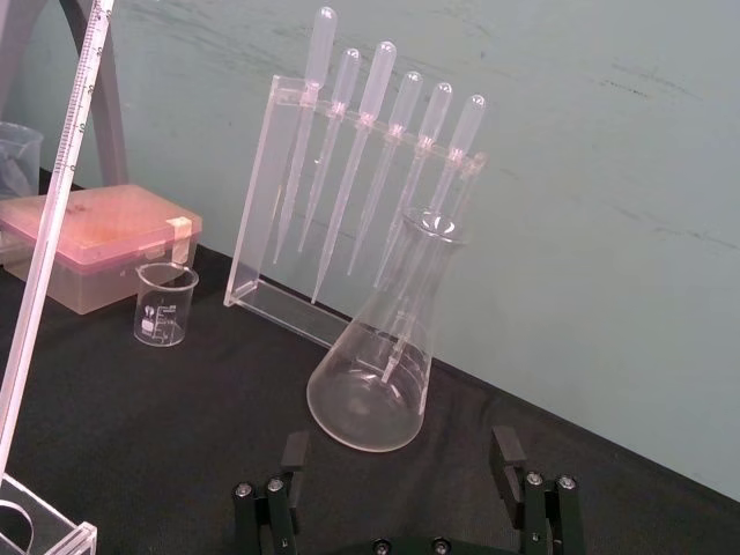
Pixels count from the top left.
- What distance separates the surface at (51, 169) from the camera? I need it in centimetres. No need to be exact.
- Around 84 cm
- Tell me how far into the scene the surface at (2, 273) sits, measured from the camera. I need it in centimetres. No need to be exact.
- Around 34 cm
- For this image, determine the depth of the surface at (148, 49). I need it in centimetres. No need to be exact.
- Around 71 cm
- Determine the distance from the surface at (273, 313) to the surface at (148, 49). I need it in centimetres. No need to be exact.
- Around 58 cm
